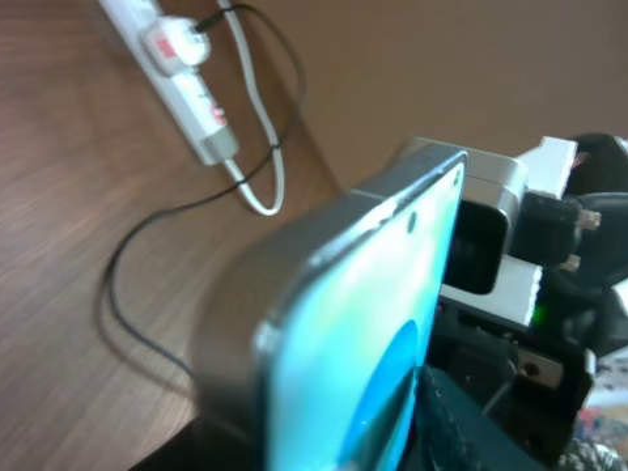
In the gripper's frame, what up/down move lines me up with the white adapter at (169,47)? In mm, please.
up: 57 millimeters

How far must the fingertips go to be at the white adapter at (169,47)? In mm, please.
417 millimeters

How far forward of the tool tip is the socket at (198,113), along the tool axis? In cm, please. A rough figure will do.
39 centimeters

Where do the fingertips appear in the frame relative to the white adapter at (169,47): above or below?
below

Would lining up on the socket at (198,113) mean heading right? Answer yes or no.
no

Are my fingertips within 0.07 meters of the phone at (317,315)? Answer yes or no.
yes

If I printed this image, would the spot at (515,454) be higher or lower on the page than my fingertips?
lower

